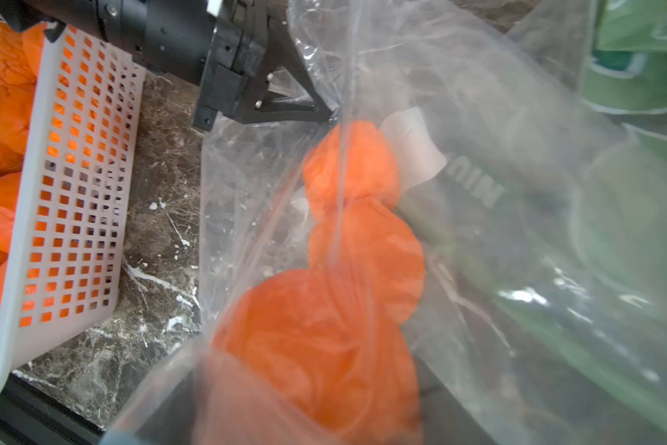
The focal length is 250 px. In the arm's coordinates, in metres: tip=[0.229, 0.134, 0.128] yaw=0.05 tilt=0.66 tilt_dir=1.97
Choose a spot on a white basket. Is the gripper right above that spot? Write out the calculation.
White basket: at (63, 270)
Spot straight below the gripper: (349, 315)
Offset right in the image ≈ -0.215 m
Offset up in the image ≈ 0.034 m
Image right, in the arm's axes = (cos(yaw), sin(yaw)) = (cos(0.05), sin(0.05)) = (0.999, 0.050)
Image up, in the arm's axes = (-sin(yaw), cos(yaw)) = (-0.050, 0.999)
Move = offset right * image right + offset up * image up = -0.215 * (0.999, 0.050) + 0.034 * (-0.050, 0.999) = (-0.216, 0.023) m
Target = tip + move = (0.229, 0.134) + (-0.216, 0.023) = (0.013, 0.157) m
Length of the move = sqrt((-0.216)^2 + 0.023^2) = 0.217 m
Lined up (within 0.02 m)? 0.217 >= 0.02, so no
